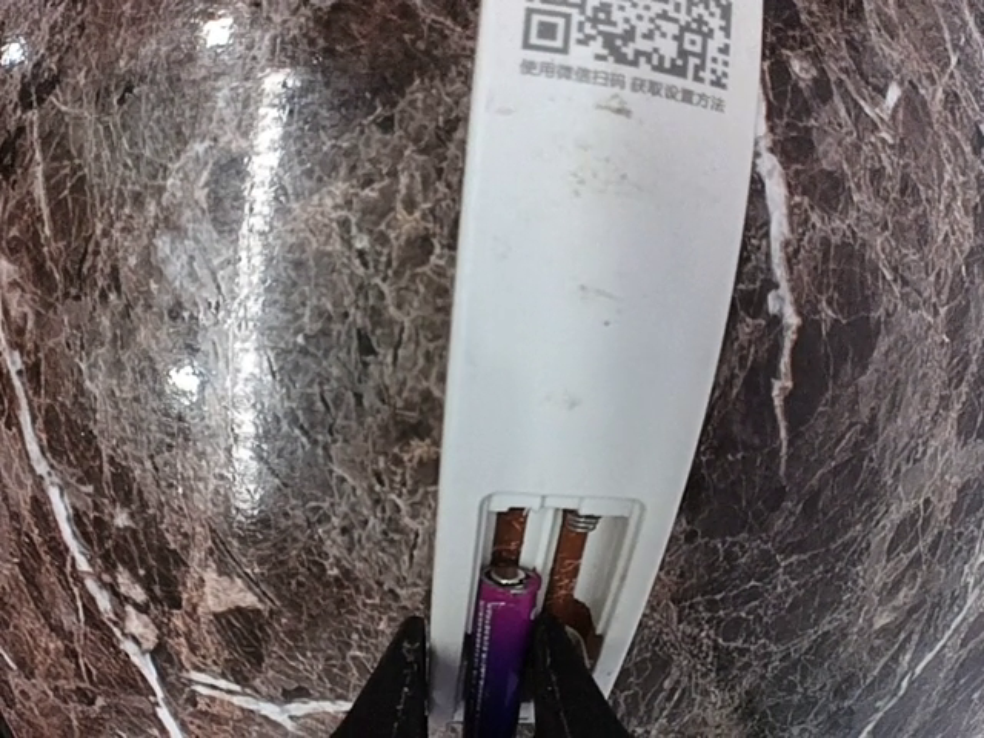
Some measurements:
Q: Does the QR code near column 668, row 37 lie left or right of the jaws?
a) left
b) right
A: b
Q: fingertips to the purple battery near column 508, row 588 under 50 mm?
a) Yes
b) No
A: a
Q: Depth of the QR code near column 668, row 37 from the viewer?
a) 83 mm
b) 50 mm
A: b
